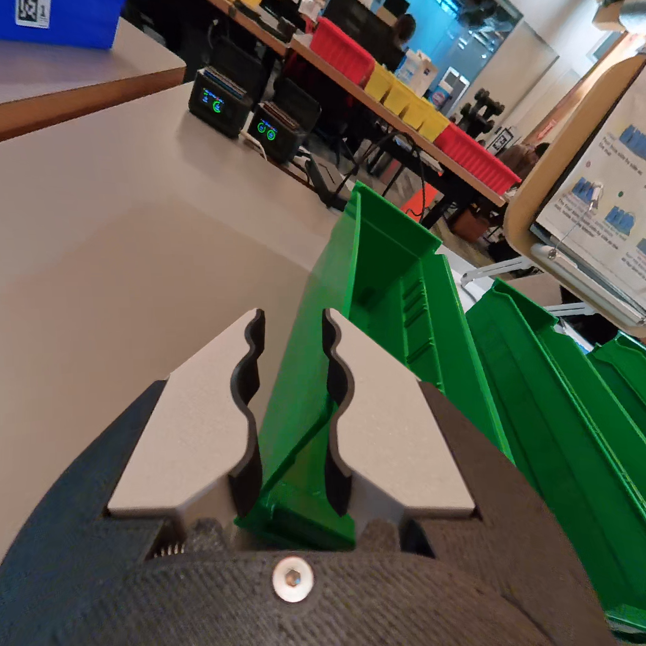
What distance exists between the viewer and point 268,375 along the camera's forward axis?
249 mm

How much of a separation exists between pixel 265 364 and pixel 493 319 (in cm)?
25.3

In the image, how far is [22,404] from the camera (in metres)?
0.148

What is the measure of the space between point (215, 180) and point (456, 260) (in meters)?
0.541

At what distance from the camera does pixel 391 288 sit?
1.205 feet

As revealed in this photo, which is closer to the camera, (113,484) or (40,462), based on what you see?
(113,484)

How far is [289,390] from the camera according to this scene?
0.593ft

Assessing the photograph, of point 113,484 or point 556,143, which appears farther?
point 556,143

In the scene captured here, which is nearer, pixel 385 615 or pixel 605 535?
pixel 385 615

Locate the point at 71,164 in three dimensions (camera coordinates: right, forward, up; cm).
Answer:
(-21.1, 28.0, 13.0)

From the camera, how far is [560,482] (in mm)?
245

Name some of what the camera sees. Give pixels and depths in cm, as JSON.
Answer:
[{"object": "black-and-white sticker", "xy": [32, 7], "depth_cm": 34.0}]

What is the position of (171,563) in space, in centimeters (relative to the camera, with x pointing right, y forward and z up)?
(-2.3, 4.7, -3.7)

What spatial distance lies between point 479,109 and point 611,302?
6.194 feet

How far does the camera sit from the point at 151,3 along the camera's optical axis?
59.87 inches

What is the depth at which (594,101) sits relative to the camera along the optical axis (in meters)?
0.442

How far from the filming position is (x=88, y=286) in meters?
0.212

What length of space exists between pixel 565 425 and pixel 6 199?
42.4 centimetres
